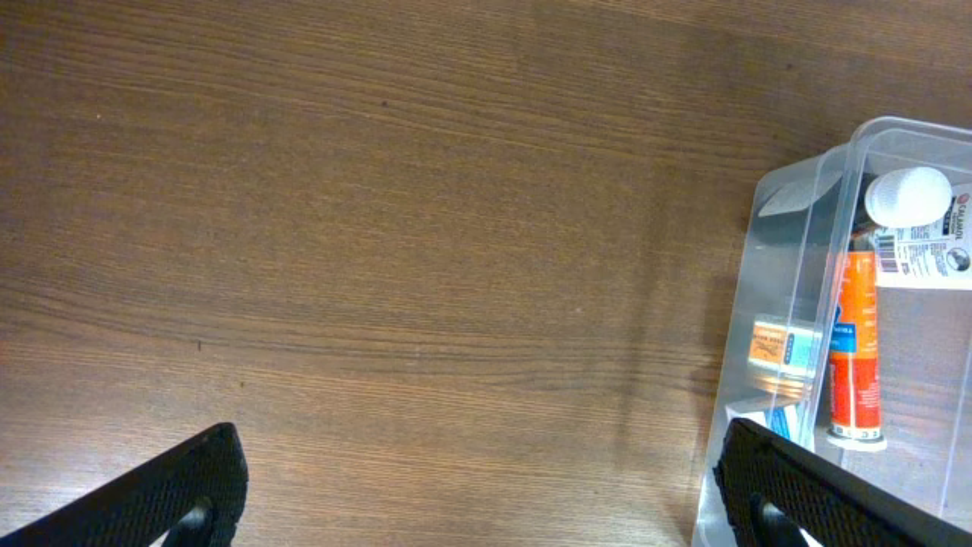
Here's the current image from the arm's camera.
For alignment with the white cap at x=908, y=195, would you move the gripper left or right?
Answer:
Right.
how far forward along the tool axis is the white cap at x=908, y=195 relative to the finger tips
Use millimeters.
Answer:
~171 millimeters.
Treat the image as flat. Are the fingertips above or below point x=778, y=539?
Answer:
Above.
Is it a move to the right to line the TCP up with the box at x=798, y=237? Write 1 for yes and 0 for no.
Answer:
1
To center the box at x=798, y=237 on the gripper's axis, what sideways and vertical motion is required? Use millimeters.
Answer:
Right by 190 millimeters, down by 39 millimeters.
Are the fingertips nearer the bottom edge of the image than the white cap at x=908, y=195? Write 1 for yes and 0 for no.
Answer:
1.
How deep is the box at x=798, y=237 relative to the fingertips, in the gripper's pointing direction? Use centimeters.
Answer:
~20.9 centimeters.
